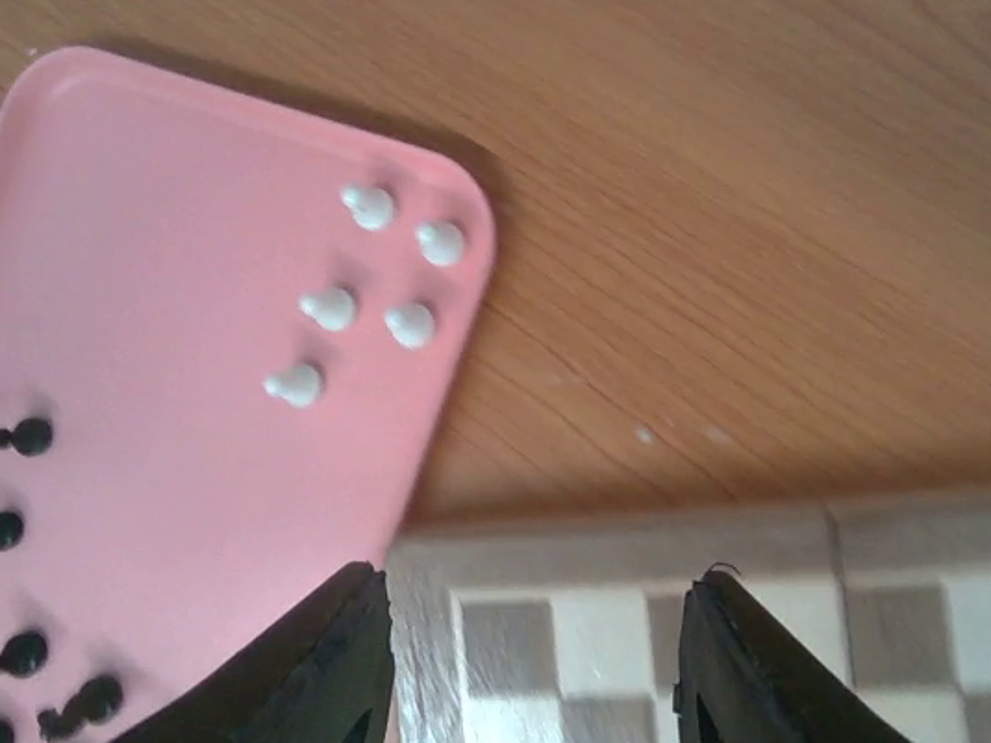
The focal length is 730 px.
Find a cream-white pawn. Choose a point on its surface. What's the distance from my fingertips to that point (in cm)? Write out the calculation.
Where the fingertips would meet: at (542, 608), depth ≈ 9.5 cm
Cream-white pawn: at (412, 323), depth ≈ 26.4 cm
Ahead = object depth - fingertip depth = 26.4 - 9.5 = 16.9 cm
Right of the fingertips ≈ -4.5 cm
Down from the fingertips ≈ -4.4 cm
Total distance = √(ahead² + right² + down²) = √(16.9² + (-4.5)² + (-4.4)²) = 18.0 cm
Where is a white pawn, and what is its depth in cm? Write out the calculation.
Location: (301, 384)
Opposite edges: (274, 397), (322, 376)
Apparent size = √((322 - 274)² + (397 - 376)²) = 52 px
True size ≈ 2.0 cm
Distance = focal length · true size / apparent size = 730 · 2.0 / 52 = 28.1 cm
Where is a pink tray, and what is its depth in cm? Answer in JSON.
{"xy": [156, 214], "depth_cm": 29.2}
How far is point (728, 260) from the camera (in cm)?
24.9
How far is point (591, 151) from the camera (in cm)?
26.1
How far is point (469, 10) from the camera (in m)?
0.273
